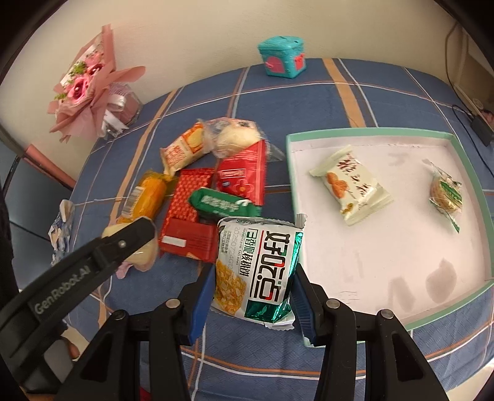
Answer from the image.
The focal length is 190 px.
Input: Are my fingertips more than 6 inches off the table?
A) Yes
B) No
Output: B
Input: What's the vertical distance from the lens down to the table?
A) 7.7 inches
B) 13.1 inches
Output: A
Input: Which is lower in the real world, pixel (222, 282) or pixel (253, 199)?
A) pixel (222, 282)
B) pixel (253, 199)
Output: B
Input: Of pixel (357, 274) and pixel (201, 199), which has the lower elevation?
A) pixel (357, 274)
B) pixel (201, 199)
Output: A
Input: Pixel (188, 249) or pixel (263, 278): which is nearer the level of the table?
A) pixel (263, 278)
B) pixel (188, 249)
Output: B
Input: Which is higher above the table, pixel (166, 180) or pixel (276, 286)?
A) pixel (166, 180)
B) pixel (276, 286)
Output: B
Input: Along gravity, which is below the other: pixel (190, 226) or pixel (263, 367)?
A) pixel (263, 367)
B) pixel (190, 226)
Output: A
